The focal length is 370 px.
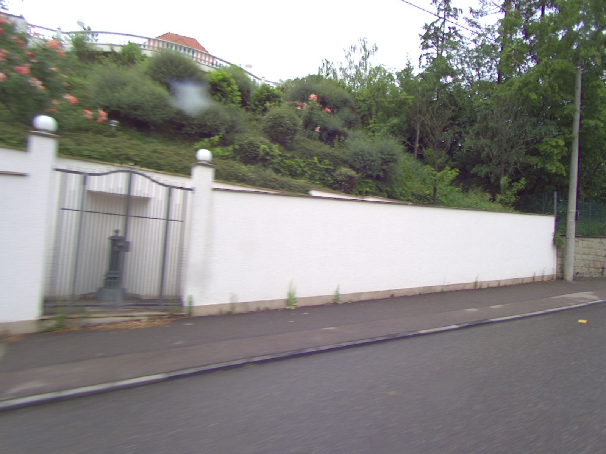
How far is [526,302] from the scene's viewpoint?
8.66 meters

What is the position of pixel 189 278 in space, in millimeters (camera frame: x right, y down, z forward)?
(-2077, 907, 6823)

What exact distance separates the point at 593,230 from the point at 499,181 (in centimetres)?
599

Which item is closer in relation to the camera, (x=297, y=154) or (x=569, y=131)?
(x=297, y=154)

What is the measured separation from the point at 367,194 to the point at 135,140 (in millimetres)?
6273

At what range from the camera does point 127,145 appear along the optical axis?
813 cm

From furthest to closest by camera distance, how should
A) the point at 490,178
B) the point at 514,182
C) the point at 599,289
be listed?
1. the point at 490,178
2. the point at 514,182
3. the point at 599,289

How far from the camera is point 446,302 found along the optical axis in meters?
8.23

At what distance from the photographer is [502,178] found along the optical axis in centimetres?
1351

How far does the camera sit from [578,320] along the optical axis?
23.0 ft

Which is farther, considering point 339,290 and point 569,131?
point 569,131

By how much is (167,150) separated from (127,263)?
2649 millimetres

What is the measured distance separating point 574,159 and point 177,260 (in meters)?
15.1

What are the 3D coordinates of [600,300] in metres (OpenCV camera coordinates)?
(7.40, 1.76, 9.26)

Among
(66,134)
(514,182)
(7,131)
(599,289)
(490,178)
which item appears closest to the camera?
(7,131)

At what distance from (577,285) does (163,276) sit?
11835mm

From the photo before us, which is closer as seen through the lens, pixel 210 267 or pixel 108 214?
pixel 210 267

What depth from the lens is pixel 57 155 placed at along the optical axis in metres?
7.22

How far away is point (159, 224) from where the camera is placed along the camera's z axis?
8158 mm

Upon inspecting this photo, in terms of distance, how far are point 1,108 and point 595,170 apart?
71.8 ft

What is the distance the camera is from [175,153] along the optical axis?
28.5 ft

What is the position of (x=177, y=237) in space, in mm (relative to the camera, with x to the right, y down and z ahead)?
(-2302, 187, 6843)

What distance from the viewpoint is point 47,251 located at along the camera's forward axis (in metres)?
7.07
